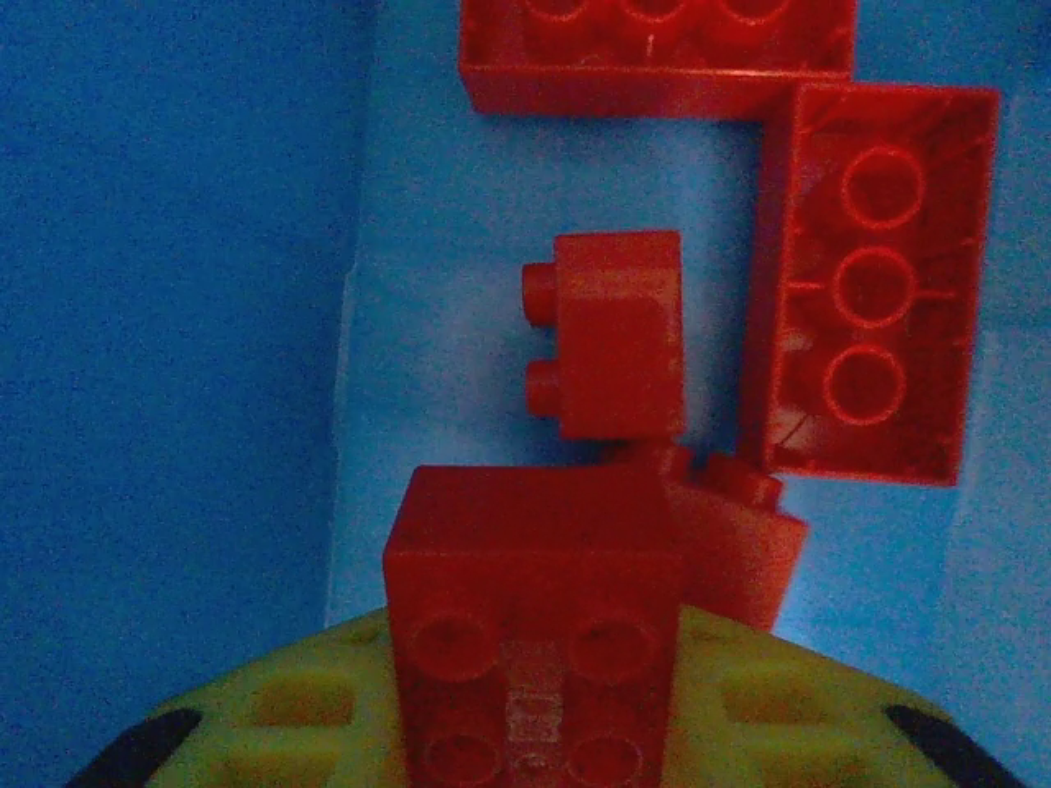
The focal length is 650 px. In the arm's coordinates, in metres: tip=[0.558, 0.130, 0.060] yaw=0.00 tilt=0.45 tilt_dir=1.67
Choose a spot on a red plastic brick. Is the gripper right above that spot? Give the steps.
Red plastic brick: at (534, 641)
Spot straight below the gripper: (537, 639)
Offset right in the image ≈ 0.001 m
Offset up in the image ≈ 0.011 m
Image right, in the arm's axes = (cos(yaw), sin(yaw)) = (cos(0.00), sin(0.00)) = (1.000, 0.000)
Image up, in the arm's axes = (-sin(yaw), cos(yaw)) = (0.000, 1.000)
Move = offset right * image right + offset up * image up = 0.001 * (1.000, 0.000) + 0.011 * (0.000, 1.000) = (0.001, 0.011) m
Goal = tip + move = (0.558, 0.130) + (0.001, 0.011) = (0.559, 0.141) m
Distance to move = sqrt(0.001^2 + 0.011^2) = 0.011 m
Lined up (within 0.02 m)? 0.011 < 0.02, so yes
